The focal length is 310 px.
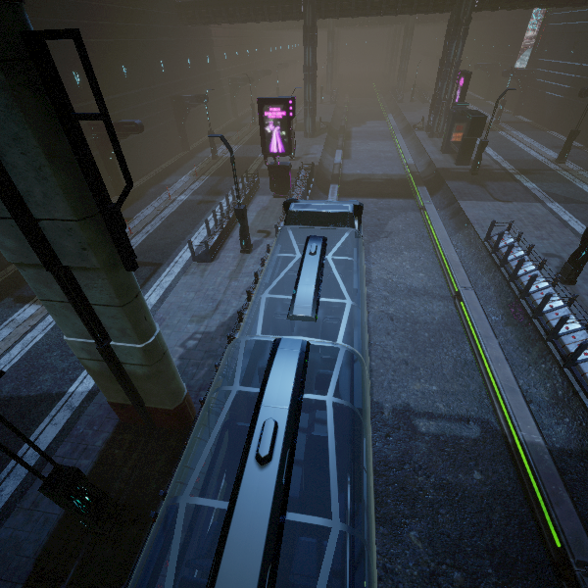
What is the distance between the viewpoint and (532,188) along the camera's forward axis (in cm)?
2240

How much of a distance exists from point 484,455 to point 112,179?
26878 millimetres

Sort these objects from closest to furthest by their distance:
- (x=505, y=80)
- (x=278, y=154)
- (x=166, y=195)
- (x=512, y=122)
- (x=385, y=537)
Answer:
(x=385, y=537), (x=278, y=154), (x=166, y=195), (x=512, y=122), (x=505, y=80)

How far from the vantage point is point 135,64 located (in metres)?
25.5

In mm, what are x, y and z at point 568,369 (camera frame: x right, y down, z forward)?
(9024, 2506, 10286)

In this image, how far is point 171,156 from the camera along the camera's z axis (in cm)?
3157

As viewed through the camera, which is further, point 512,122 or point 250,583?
point 512,122

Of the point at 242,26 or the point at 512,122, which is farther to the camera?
the point at 242,26

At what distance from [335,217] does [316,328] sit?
345 centimetres

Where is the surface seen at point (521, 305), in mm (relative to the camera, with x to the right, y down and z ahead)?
(9381, 479, 12939)

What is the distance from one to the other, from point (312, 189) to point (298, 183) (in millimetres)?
1716

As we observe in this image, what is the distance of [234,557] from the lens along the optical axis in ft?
9.07

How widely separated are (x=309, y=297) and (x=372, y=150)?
33.7 m

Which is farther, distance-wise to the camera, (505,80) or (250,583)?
(505,80)

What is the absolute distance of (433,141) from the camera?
1301 inches

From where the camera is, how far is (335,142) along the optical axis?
124 feet

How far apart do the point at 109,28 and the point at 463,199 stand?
89.3 feet

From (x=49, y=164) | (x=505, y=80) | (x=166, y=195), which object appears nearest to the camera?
(x=49, y=164)

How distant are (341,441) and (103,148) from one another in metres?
24.4

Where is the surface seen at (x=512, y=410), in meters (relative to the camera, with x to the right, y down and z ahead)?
(6.74, 3.60, 9.66)

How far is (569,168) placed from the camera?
2540 centimetres

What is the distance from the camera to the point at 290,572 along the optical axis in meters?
3.84

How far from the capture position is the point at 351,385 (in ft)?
22.5
